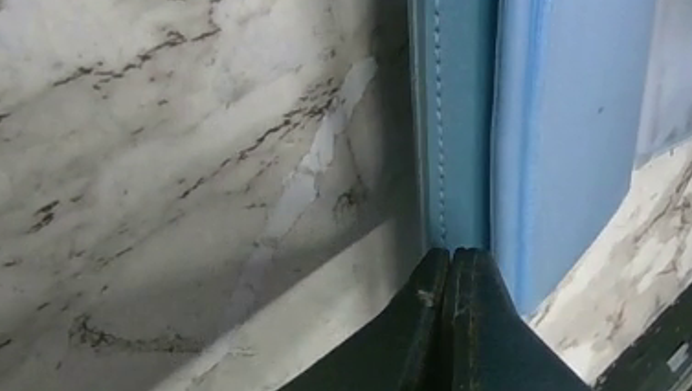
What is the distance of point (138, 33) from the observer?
110mm

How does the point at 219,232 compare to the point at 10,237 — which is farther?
the point at 219,232

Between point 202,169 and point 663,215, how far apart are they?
19.0 centimetres

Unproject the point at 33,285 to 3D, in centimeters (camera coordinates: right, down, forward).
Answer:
(-4.2, 1.2, 11.8)

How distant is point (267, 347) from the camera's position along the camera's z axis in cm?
15.6

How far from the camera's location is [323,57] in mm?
132

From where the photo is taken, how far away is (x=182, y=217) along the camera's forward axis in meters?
0.13

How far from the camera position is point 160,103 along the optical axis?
0.383ft

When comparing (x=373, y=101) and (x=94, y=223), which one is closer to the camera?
(x=94, y=223)

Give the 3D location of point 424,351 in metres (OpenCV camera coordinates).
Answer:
(0.010, 0.018, 0.095)

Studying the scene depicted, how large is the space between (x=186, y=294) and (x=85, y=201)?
27mm

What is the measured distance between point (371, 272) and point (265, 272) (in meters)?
0.03

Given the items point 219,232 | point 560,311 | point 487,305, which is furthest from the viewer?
point 560,311

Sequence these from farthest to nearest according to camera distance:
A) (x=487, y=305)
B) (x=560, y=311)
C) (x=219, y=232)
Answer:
1. (x=560, y=311)
2. (x=219, y=232)
3. (x=487, y=305)

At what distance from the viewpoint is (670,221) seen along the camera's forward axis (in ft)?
0.89

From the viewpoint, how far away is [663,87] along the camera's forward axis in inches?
7.60

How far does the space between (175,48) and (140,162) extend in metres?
0.02

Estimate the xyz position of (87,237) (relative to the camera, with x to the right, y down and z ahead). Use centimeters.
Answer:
(-3.5, 0.6, 12.0)

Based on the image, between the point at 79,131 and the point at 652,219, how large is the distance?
202 millimetres

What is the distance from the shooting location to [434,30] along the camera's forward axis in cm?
11.9

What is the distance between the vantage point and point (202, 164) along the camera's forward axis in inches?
4.98

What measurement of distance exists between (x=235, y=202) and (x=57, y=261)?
2.8 centimetres
